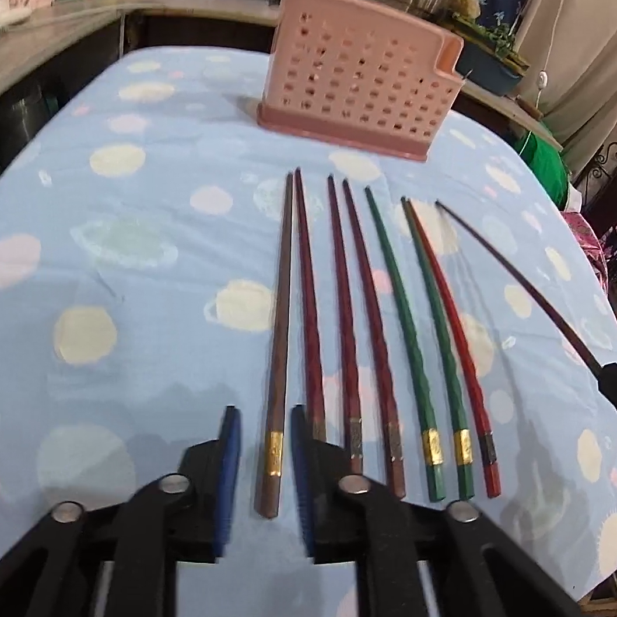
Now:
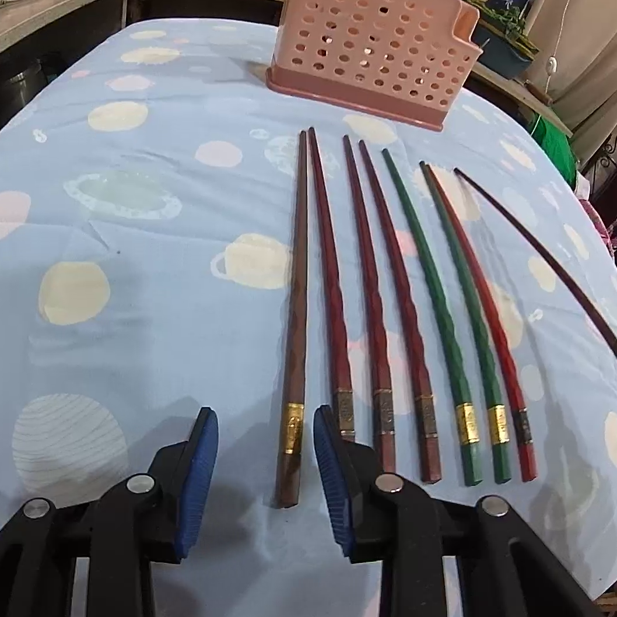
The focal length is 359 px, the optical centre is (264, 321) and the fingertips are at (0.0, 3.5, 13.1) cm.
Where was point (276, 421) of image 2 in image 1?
[259, 447]
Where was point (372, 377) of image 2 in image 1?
[344, 407]
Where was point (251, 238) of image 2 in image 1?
[241, 284]
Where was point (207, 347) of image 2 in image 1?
[202, 385]
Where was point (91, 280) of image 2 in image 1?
[100, 323]
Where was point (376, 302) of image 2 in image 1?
[350, 340]
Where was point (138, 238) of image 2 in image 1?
[140, 285]
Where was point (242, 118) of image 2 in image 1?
[233, 162]
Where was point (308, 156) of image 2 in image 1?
[294, 199]
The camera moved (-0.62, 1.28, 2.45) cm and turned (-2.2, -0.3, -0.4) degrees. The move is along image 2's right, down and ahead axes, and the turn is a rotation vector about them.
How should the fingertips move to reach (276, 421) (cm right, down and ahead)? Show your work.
Same point in image 1: (259, 447)
Lens distortion: small
Corrected for the turn = (259, 447) rotated by (2.2, 0.3, 0.4) degrees = (260, 432)
Shift in x = 260 − 276 = -16 px
Pixels from centre = 260 − 264 = -4 px
Depth = (focal length × move right − pixels from centre × move ahead) / shift = (359 × (-0.62) − (-4) × 2.45) / (-16) = (-222.58 − (-9.8)) / (-16) = -212.78 / (-16) = 13.3 cm
Right of the camera = (x − centre x) × depth / focal length = (276 − 264) × 13.3 / 359 = 0.4 cm
Down from the camera = (y − centre y) × depth / focal length = (421 − 321) × 13.3 / 359 = 3.7 cm
From the fingertips = (right, down, depth) − fingertips = (0.4, 3.7, 13.3) − (0.0, 3.5, 13.1) = (0.4, 0.2, 0.2) cm
Between the fingers? yes
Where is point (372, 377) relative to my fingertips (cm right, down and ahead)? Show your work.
Same point in image 1: (344, 407)
Lens distortion: small
Corrected for the turn = (344, 407) rotated by (2.2, 0.3, 0.4) degrees = (345, 393)
Shift in x = 345 − 372 = -27 px
Pixels from centre = 345 − 264 = 81 px
Depth = (focal length × move right − pixels from centre × move ahead) / shift = (359 × (-0.62) − 81 × 2.45) / (-27) = (-222.58 − 198.45) / (-27) = -421.03 / (-27) = 15.6 cm
Right of the camera ≈ 4.9 cm
Down from the camera ≈ 2.5 cm
From the fingertips = (right, down, depth) − fingertips = (4.9, 2.5, 15.6) − (0.0, 3.5, 13.1) = (4.9, -1.0, 2.5) cm
Between the fingers? no
